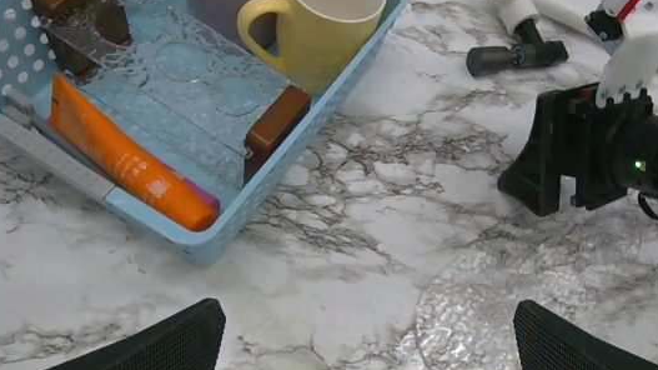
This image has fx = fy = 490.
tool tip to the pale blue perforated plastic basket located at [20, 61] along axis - 25 centimeters
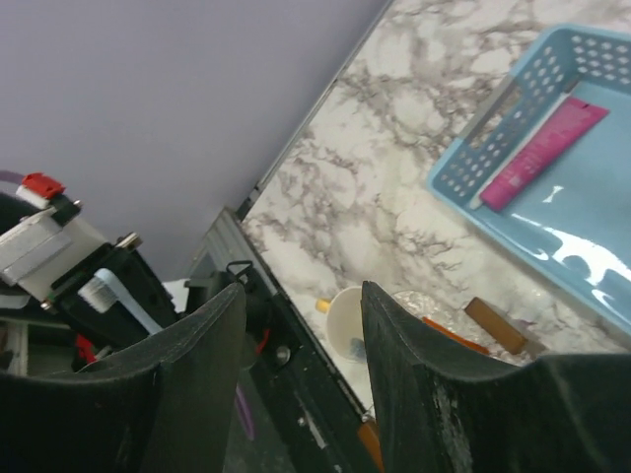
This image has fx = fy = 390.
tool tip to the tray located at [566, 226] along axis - 19 centimeters
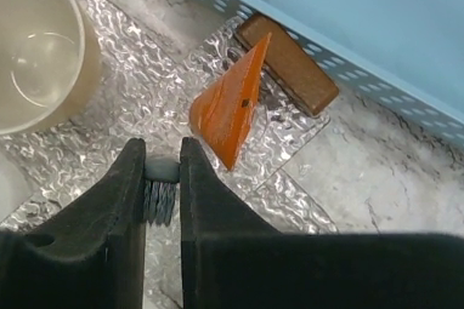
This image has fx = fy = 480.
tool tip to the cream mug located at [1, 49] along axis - 13 centimeters
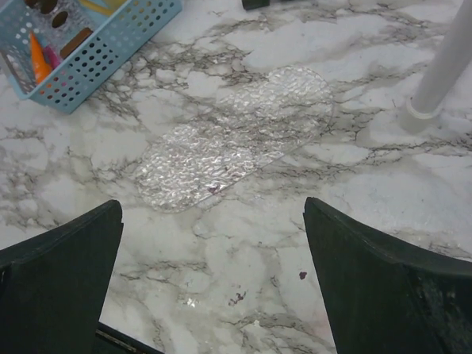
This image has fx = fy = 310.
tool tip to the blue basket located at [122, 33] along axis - 38 centimeters
